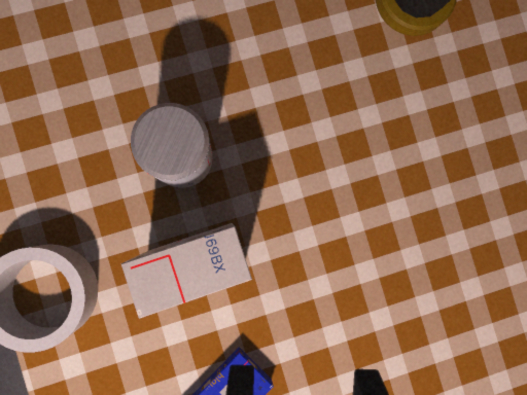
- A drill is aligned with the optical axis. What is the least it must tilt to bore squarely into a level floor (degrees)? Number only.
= 5
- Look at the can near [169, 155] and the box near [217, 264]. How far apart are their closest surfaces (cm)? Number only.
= 5
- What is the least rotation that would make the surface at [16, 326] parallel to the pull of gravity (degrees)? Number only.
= 0
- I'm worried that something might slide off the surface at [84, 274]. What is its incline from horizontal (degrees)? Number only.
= 90
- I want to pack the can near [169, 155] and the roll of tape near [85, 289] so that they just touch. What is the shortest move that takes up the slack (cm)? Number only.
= 12
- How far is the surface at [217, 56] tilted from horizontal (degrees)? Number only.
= 0
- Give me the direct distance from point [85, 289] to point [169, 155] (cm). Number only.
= 17
